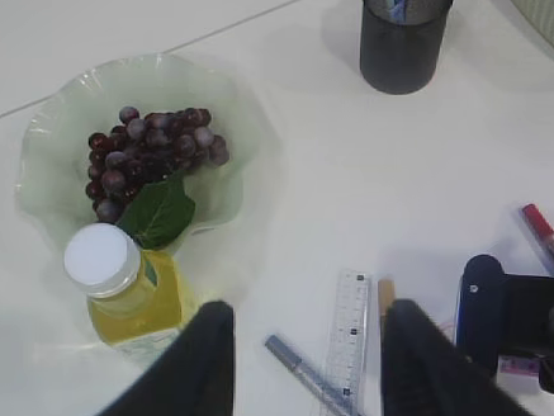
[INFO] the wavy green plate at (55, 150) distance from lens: 595 millimeters
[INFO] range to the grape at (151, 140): 541 millimeters
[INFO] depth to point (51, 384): 539 millimeters
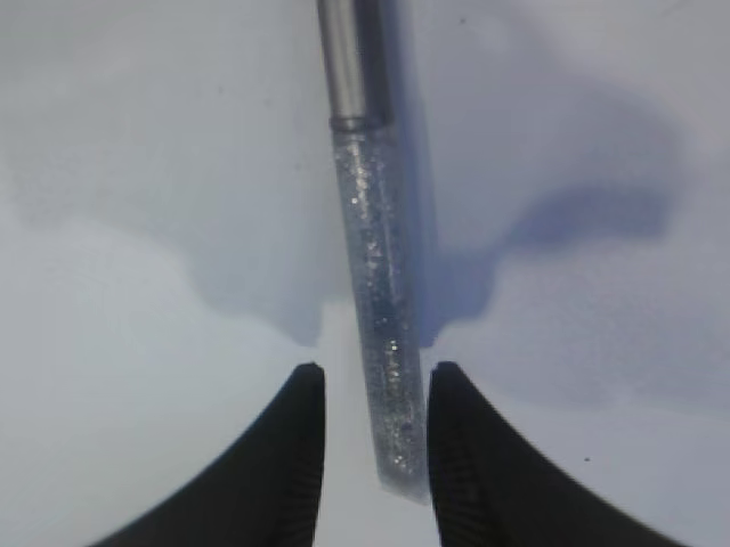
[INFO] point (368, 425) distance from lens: 149 millimeters
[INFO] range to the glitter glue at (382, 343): 131 millimeters
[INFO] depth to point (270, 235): 134 millimeters
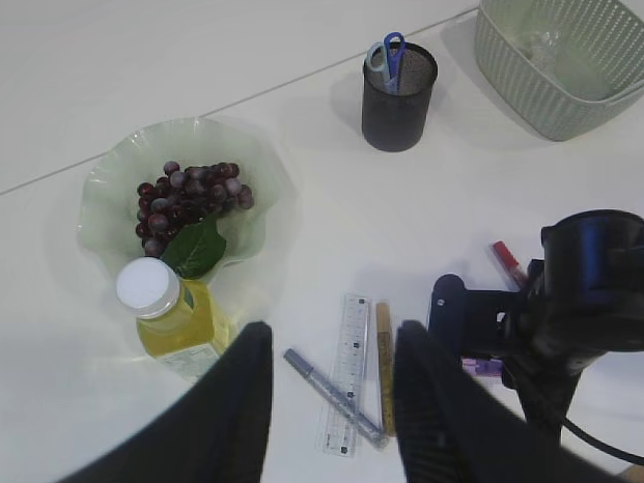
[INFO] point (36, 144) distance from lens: 669 millimeters
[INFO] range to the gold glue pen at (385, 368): 519 millimeters
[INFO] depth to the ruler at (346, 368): 523 millimeters
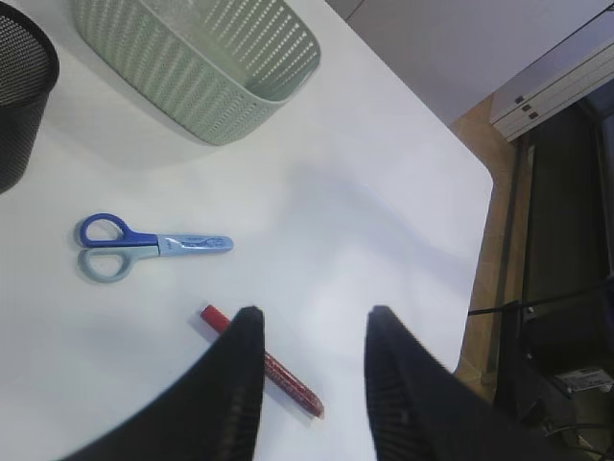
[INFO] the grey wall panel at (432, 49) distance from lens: 1227 millimeters
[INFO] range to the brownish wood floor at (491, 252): 2041 millimeters
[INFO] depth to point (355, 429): 409 millimeters
